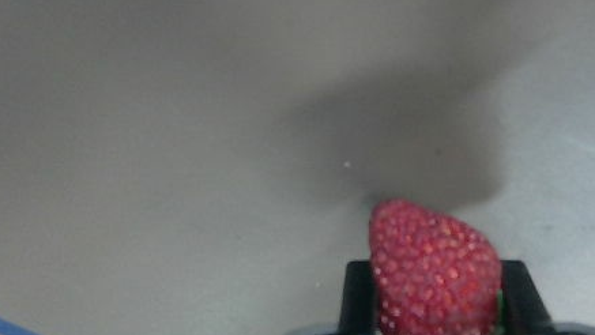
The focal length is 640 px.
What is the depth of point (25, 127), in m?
0.130
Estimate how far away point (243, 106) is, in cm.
12.5
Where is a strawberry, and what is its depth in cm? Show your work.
Location: (436, 266)
Opposite edges: (379, 312), (498, 305)
Apparent span = √((498 - 379)² + (312 - 305)²) = 119 px
Actual span ≈ 2.5 cm
Depth = focal length × actual span / apparent span = 640 × 2.5 / 119 = 13.4 cm
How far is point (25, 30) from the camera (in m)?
0.113
